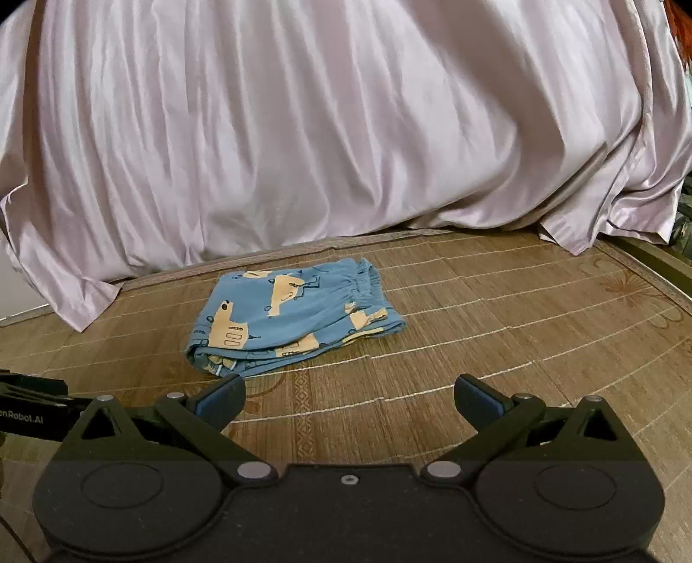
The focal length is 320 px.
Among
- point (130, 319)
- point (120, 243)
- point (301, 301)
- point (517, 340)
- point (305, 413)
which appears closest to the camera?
point (305, 413)

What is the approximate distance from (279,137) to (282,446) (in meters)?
0.458

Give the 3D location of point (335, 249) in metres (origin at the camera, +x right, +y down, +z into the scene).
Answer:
(-0.029, -0.093, 0.554)

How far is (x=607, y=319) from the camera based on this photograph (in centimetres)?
31.6

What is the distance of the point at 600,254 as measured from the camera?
17.78 inches

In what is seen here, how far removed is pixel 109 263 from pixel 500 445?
69.2cm

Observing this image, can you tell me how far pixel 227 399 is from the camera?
109mm

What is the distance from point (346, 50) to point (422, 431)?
554 millimetres

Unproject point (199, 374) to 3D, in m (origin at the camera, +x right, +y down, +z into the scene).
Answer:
(-0.175, 0.082, 0.331)

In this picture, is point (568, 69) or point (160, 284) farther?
point (160, 284)

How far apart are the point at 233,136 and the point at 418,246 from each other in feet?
1.195

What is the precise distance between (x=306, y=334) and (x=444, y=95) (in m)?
0.444

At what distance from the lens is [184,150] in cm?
48.7

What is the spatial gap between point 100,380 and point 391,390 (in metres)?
0.383

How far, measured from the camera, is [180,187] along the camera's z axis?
521mm

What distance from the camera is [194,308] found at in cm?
44.2

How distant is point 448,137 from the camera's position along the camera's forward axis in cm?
47.0

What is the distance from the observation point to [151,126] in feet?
1.464

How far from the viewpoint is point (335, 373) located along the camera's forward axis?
0.311 m

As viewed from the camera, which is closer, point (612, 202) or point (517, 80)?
point (517, 80)

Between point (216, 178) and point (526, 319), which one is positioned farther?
point (216, 178)

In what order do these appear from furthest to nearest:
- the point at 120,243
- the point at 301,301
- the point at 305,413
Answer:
the point at 120,243, the point at 301,301, the point at 305,413

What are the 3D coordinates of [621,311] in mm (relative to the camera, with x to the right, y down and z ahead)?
(365, 11, 323)
